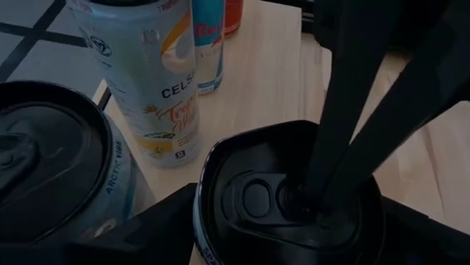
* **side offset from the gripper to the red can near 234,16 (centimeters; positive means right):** -3.6
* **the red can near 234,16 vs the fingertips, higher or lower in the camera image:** higher
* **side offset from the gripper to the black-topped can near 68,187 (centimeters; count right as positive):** -5.9
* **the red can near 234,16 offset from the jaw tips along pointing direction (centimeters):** 25.0
